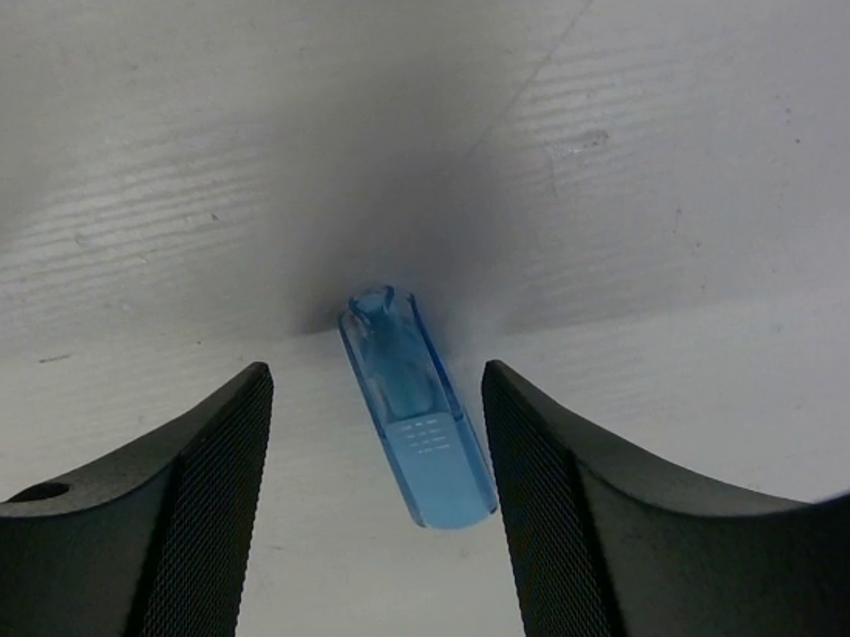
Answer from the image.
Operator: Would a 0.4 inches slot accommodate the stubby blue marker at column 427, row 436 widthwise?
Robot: No.
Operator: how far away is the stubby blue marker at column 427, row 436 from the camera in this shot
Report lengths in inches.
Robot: 6.5
